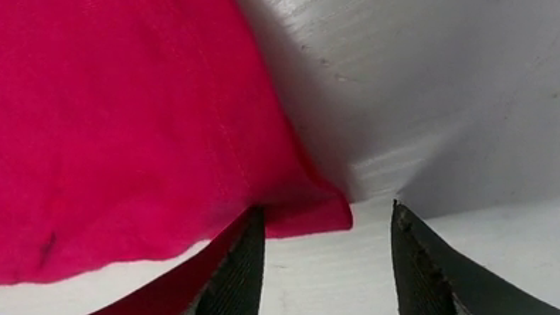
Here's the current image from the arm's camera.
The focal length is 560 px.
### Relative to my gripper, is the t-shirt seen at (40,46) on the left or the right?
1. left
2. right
1. left

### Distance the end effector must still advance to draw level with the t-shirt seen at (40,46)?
2.1 cm

